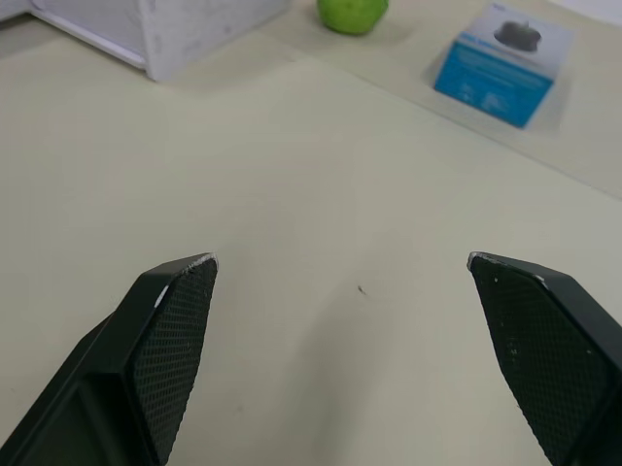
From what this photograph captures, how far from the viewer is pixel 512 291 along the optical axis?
0.271 ft

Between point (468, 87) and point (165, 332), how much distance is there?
33.0cm

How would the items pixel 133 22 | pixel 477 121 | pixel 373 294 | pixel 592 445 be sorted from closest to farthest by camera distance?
pixel 592 445 → pixel 373 294 → pixel 133 22 → pixel 477 121

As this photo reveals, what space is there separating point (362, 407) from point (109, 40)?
0.970 ft

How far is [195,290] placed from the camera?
8.3 cm

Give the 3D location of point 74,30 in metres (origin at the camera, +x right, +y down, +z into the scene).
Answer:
(-0.177, -0.149, 0.280)

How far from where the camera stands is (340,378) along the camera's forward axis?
16.2 centimetres

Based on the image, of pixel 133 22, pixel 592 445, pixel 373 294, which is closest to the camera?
pixel 592 445

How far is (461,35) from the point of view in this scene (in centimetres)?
31.5

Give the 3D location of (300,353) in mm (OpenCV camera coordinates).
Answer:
(-5, 54, 165)

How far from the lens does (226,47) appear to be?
0.330 m

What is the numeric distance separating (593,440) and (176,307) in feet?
0.245

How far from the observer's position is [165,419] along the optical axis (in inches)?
2.65

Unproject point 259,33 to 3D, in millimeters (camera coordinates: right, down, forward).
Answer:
(-50, -186, 356)

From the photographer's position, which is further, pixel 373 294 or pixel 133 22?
pixel 133 22

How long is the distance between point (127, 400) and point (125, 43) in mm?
283

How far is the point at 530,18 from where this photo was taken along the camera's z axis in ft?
1.184

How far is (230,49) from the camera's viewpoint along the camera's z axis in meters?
0.329

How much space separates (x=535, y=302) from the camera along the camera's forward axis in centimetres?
7.4

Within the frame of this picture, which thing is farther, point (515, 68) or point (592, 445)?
point (515, 68)

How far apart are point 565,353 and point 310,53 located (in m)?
0.339

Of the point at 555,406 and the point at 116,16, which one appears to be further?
the point at 116,16

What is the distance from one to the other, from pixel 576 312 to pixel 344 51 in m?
0.348
